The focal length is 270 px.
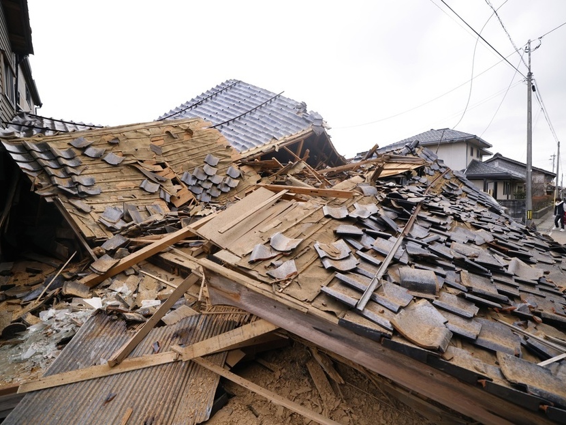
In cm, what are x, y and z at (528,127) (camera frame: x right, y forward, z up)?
(1246, 1318, 429)

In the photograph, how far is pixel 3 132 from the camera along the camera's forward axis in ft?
20.9

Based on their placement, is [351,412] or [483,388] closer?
[483,388]

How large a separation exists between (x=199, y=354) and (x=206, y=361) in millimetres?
150

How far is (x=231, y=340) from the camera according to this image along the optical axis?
3.28 meters

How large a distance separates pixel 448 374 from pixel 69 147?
318 inches

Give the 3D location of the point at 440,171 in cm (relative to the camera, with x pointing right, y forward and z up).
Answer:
(563, 938, 146)

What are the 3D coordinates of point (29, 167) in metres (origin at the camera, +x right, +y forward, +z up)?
(-4.99, 5.48, 0.89)

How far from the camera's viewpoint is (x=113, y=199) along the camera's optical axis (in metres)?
6.23

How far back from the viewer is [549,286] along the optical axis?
3.81 meters

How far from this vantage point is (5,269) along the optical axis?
5.47m

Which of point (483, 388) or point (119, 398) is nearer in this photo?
point (483, 388)

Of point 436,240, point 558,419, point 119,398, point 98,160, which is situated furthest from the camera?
point 98,160

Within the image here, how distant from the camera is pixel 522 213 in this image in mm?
18443

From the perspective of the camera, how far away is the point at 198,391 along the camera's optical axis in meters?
3.11

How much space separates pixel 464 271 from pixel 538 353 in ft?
4.25

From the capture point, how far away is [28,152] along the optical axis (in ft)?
19.0

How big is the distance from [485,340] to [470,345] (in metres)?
0.17

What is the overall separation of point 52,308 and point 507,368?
229 inches

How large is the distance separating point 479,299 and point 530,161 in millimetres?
14511

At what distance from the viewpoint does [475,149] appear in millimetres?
25963

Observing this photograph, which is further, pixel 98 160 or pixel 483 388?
pixel 98 160

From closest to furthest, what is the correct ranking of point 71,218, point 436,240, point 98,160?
point 436,240, point 71,218, point 98,160
